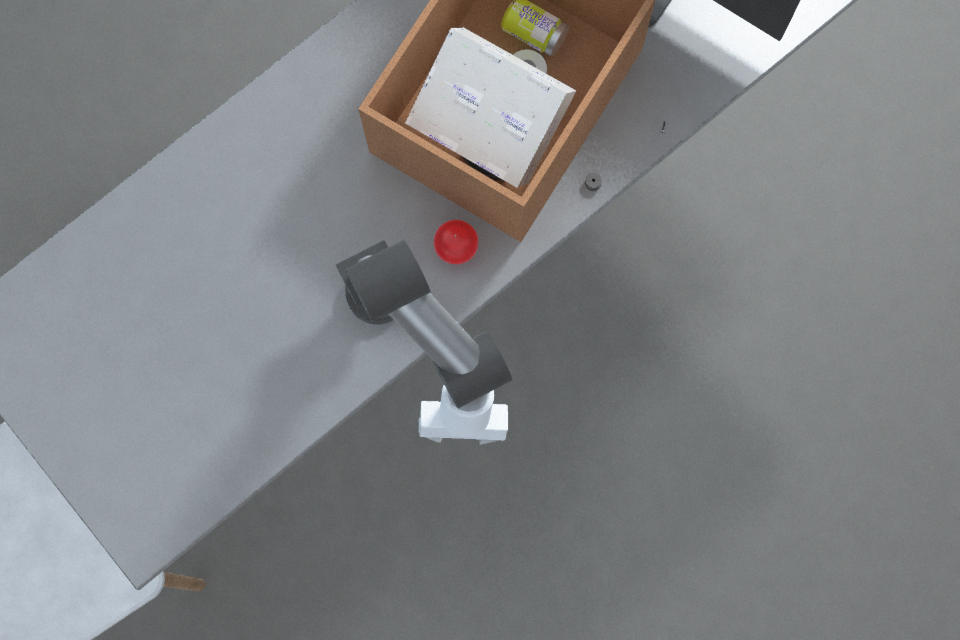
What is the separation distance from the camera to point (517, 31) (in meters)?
2.58

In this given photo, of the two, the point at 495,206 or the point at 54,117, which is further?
the point at 54,117

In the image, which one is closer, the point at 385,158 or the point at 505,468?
the point at 385,158

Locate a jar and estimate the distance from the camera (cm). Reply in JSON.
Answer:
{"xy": [534, 26], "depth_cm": 256.1}

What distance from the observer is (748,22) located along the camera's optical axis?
8.370ft

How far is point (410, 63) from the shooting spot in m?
2.46

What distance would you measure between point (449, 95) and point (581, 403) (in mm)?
1148

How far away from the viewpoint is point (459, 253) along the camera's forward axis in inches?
98.02

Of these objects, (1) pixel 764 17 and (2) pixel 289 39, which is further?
(2) pixel 289 39

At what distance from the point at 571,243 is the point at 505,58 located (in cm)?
112.3

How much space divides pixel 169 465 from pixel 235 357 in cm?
20.5

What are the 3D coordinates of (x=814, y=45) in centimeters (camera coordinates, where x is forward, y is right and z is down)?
(354.4, 77.4, -63.5)

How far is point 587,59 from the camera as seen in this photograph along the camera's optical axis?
2613mm

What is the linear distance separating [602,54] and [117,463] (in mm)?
1060

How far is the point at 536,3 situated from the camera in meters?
2.63

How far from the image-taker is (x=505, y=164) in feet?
7.87

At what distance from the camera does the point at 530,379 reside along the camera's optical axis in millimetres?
3393

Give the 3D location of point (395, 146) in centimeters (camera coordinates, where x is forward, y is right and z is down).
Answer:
(245.0, -13.5, -27.7)
